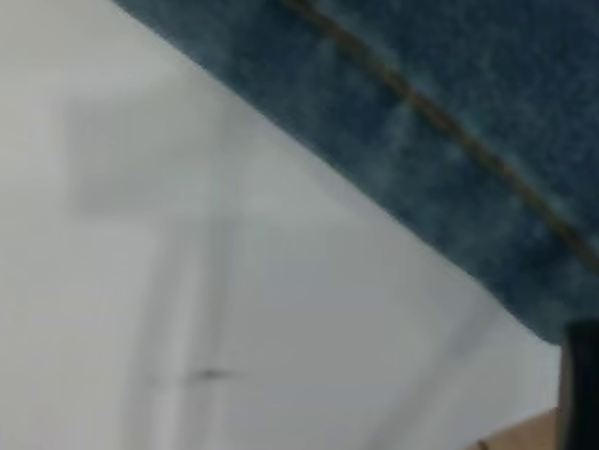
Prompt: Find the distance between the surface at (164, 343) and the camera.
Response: Depth: 201 mm.

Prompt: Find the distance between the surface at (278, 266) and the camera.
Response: Depth: 194 mm.

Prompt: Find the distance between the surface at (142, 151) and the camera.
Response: Depth: 184 mm.

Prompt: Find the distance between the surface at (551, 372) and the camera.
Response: Depth: 205 mm.

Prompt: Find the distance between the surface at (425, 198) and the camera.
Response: Depth: 177 mm.

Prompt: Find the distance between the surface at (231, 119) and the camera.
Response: Depth: 181 mm.

